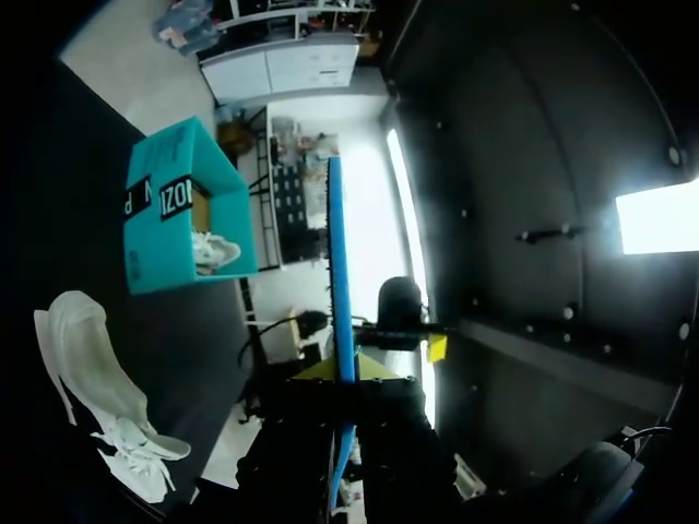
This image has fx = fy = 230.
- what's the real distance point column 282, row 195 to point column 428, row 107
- 2.82 m
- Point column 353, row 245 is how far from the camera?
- 3.26 m
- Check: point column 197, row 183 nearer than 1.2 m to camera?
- Yes
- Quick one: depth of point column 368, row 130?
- 3.36 m
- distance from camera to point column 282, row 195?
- 2.67 m
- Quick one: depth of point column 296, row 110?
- 2.75 m
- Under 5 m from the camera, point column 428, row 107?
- Yes
